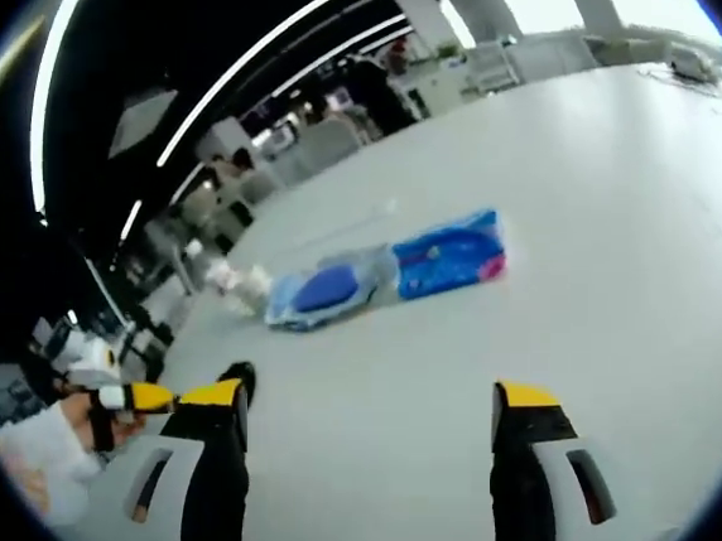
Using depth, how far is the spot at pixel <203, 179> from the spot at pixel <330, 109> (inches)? Looks like 119.2 in.
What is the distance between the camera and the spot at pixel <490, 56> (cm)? The depth is 193.9 cm.
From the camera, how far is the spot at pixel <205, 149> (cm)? Estimated at 395.3 cm.
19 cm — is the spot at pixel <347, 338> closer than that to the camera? nope
